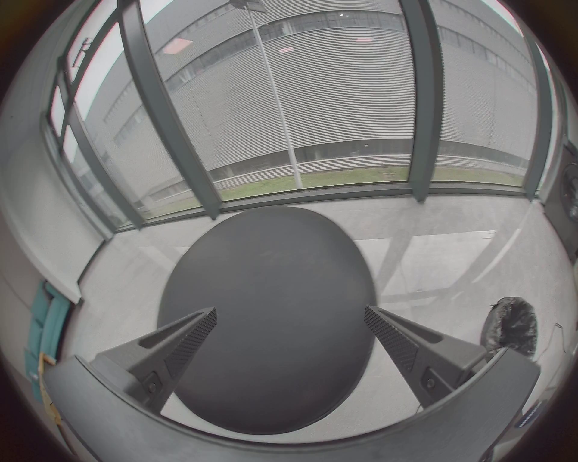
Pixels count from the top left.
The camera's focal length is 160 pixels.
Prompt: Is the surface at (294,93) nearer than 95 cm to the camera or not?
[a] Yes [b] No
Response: a

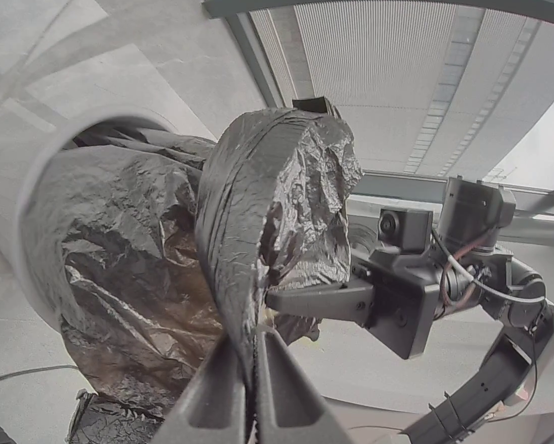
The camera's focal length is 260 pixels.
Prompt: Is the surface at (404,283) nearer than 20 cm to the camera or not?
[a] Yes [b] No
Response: a

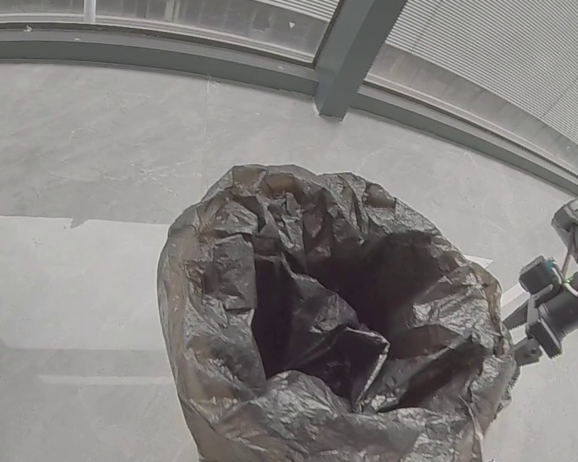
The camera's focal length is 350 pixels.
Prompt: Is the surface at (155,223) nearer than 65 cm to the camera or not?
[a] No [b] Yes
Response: b

